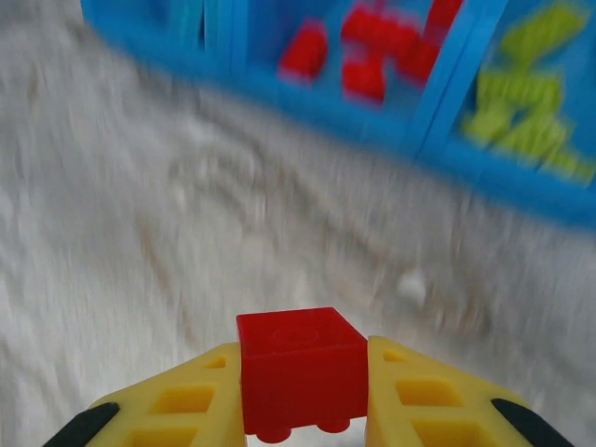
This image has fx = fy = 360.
closer to viewer the blue tray at column 372, row 140 vs the surface at column 293, row 316: The surface at column 293, row 316.
the surface at column 152, row 113 distance from viewpoint: 342 mm.
the small red lego at column 300, row 368 range from camera: 84 mm.
the surface at column 93, row 296 depth from viewpoint: 284 mm.
the surface at column 345, row 124 distance to camera: 265 mm.
